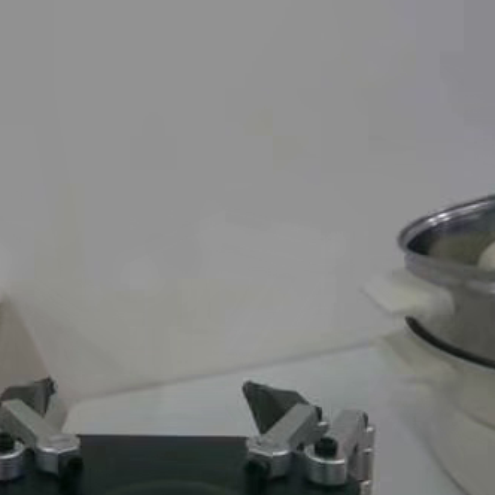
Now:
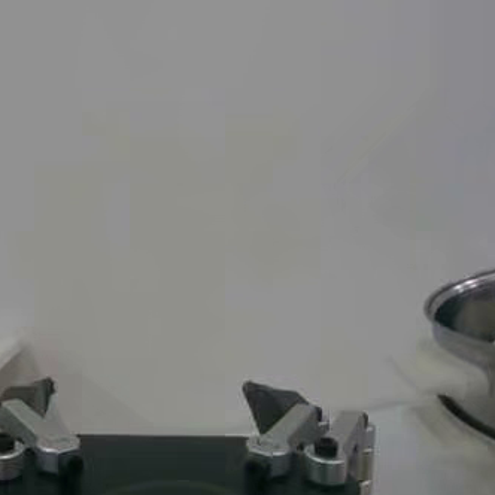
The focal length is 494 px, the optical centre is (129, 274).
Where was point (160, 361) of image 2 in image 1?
[141, 307]
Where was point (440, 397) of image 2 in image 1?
[408, 320]
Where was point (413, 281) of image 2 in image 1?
[390, 221]
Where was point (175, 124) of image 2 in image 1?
[152, 65]
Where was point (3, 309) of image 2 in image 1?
out of view
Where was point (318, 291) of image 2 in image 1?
[297, 234]
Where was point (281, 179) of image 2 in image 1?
[260, 121]
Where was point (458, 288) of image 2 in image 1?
[431, 221]
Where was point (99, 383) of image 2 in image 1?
[82, 331]
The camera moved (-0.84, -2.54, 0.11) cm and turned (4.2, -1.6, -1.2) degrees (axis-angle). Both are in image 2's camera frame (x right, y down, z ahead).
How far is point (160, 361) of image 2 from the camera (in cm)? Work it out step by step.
Same point in image 1: (141, 307)
Lens distortion: small
With the camera's turn undone = (141, 307) rotated by (-4.2, 1.6, 1.2) degrees = (154, 344)
Shift in y = 344 − 361 = -17 px
Pixels from centre = 344 − 274 = 70 px
Depth = (focal length × move down − pixels from centre × move ahead) / shift = (494 × (-2.54) − 70 × 0.11) / (-17) = (-1254.76 − 7.7) / (-17) = -1262.46 / (-17) = 74.3 cm
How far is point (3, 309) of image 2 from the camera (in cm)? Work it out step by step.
Same point in image 1: out of view, so can't triangulate
Depth ≈ 77.7 cm
